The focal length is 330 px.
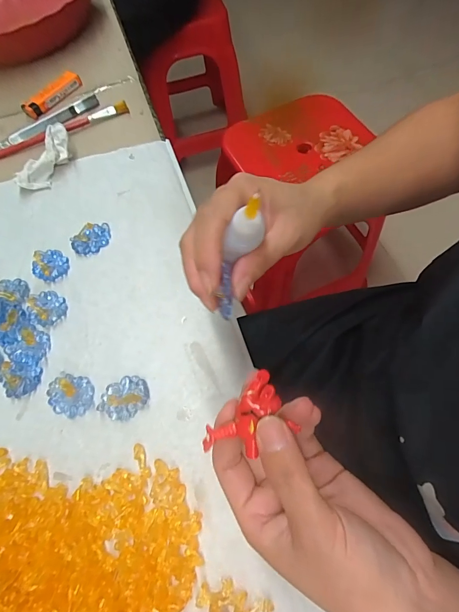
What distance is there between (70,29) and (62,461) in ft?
1.80

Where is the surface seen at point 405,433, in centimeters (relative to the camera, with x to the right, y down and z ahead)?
(11.3, 8.2, 21.0)

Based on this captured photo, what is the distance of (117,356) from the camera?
268 millimetres

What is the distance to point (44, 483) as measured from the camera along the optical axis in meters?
0.23

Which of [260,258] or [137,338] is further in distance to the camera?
[137,338]

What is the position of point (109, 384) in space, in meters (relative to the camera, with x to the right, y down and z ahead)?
(-0.094, 0.062, 0.258)

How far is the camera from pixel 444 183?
0.31 m

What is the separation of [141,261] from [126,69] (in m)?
0.32

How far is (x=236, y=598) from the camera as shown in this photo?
0.20 m

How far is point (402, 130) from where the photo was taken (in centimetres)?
29.4

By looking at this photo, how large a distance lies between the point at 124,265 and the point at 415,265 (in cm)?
93.8

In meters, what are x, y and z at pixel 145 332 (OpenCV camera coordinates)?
(-0.071, 0.022, 0.277)

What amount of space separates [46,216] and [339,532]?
35.7 cm

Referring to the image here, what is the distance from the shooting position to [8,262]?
1.028ft

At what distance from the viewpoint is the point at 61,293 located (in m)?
0.30

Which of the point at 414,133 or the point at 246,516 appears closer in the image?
the point at 246,516

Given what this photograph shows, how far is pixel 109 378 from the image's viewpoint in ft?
0.85

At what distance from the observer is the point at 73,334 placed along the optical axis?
0.28m

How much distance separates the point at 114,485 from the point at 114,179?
29.0 cm

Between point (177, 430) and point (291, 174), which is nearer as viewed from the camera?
point (177, 430)

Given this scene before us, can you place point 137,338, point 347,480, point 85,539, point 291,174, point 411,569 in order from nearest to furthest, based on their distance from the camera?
point 411,569 < point 347,480 < point 85,539 < point 137,338 < point 291,174

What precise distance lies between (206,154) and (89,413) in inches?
48.05

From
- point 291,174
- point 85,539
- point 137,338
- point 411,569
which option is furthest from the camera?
point 291,174
